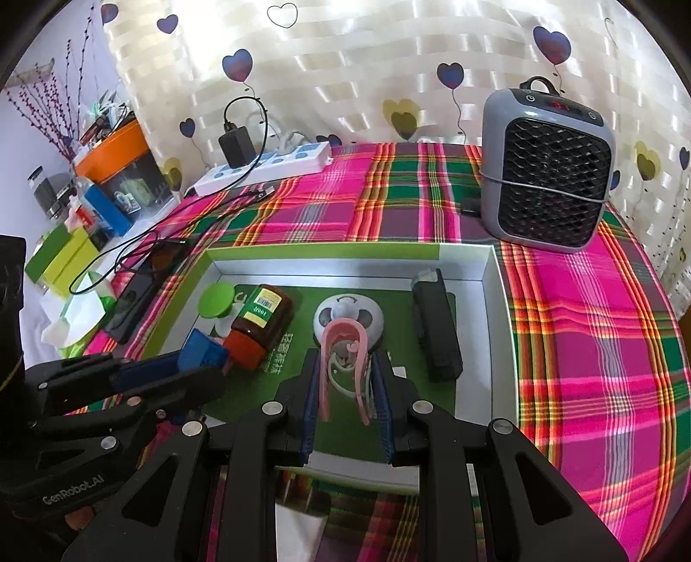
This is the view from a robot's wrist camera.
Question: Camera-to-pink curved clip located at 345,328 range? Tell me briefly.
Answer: About 124 mm.

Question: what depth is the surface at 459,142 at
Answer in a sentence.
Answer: It's about 365 mm away.

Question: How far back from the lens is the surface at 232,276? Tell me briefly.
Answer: 238 mm.

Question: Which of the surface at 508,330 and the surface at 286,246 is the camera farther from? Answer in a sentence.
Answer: The surface at 286,246 is further away.

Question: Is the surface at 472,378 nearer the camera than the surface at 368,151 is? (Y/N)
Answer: Y

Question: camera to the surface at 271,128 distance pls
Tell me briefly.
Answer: 423 mm or so.

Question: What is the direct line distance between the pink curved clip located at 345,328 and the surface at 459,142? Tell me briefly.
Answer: Best guess: 406 mm.

